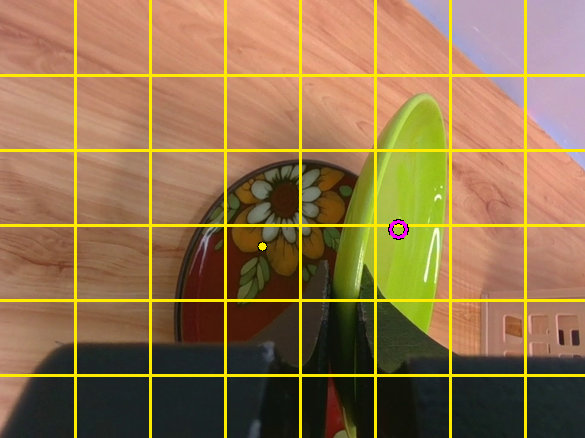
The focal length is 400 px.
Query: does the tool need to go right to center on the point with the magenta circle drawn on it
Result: Yep.
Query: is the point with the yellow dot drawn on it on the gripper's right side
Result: Nope.
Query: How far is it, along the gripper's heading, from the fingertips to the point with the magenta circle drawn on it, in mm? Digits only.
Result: 45
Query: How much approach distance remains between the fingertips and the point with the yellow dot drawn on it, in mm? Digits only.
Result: 36
